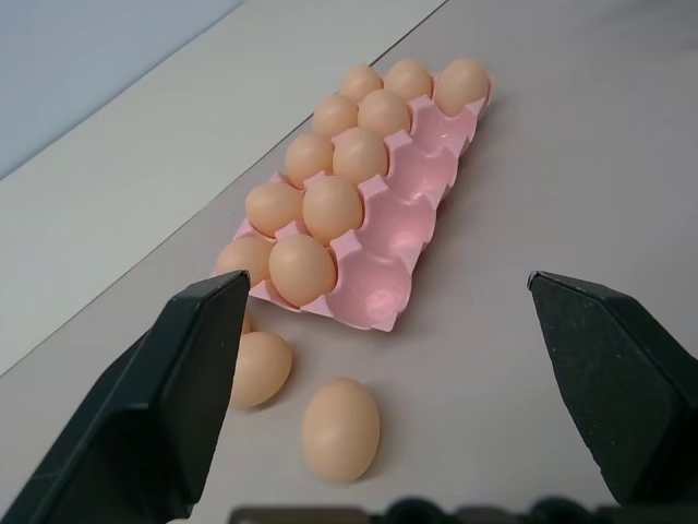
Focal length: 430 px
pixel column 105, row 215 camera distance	16.5 in
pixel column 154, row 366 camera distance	2.4 in
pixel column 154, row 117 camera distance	20.4 in
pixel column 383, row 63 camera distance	16.8 in
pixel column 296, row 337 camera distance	10.4 in
